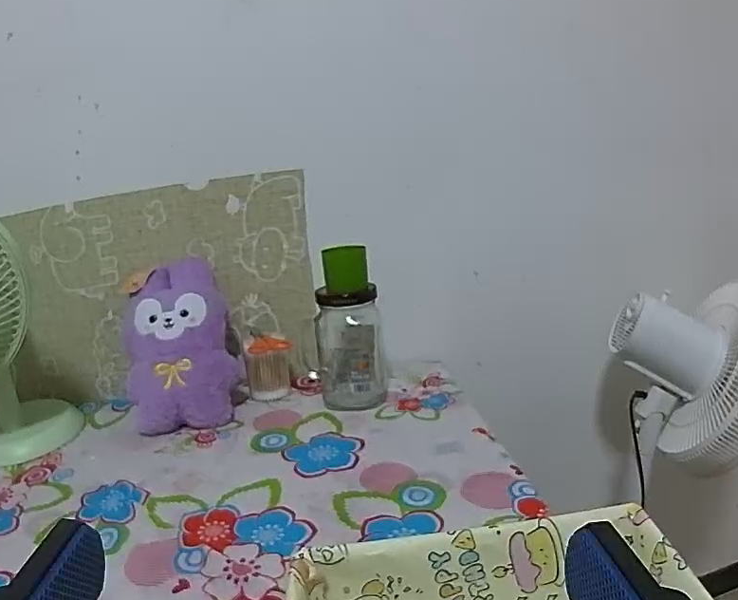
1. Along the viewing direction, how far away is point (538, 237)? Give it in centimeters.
Approximately 81.9 cm.
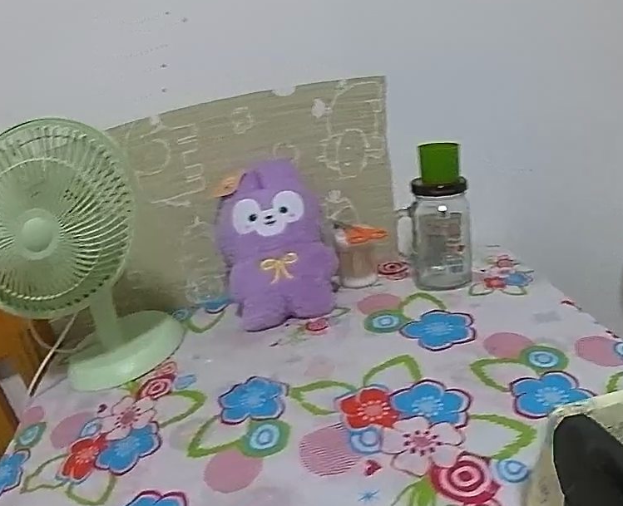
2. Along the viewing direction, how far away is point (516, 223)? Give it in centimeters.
Approximately 78.6 cm.
